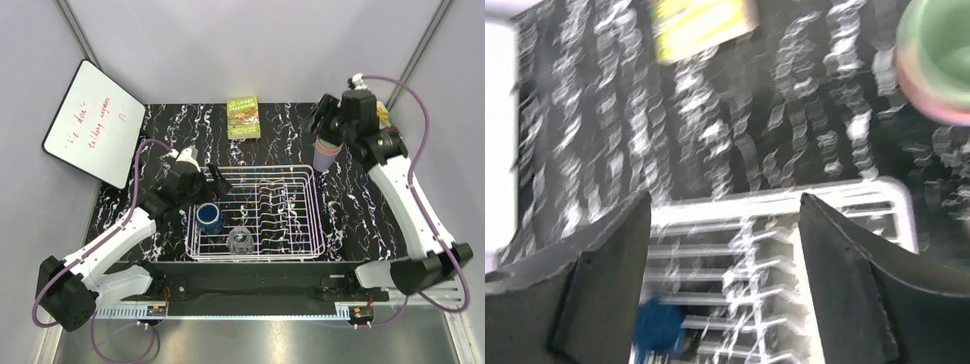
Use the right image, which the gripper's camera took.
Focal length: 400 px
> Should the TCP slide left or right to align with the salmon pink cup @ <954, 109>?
Right.
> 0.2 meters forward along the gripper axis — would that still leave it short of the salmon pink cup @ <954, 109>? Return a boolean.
False
